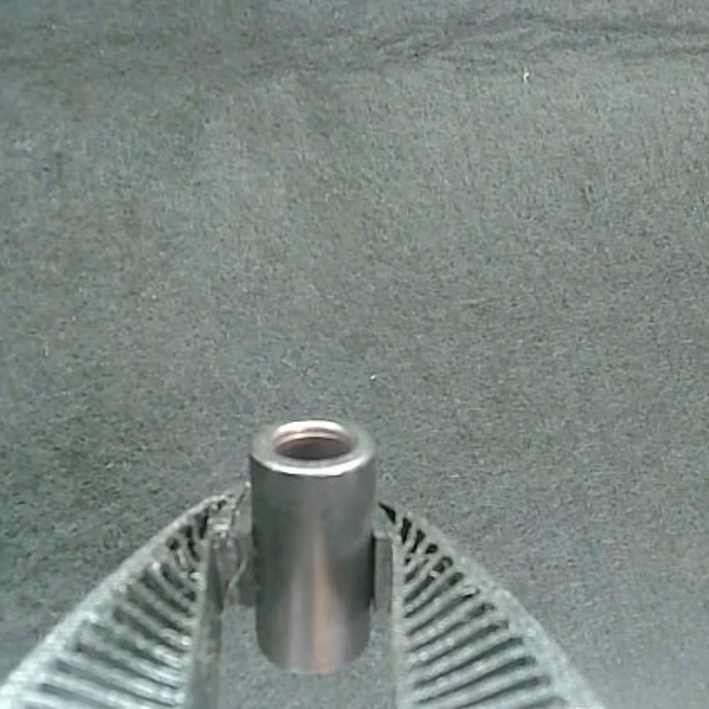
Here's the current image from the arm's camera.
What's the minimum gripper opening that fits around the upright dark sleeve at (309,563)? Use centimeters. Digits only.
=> 1.9
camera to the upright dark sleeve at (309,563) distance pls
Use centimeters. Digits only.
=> 11.7
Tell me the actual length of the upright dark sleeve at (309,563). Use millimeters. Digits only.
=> 41
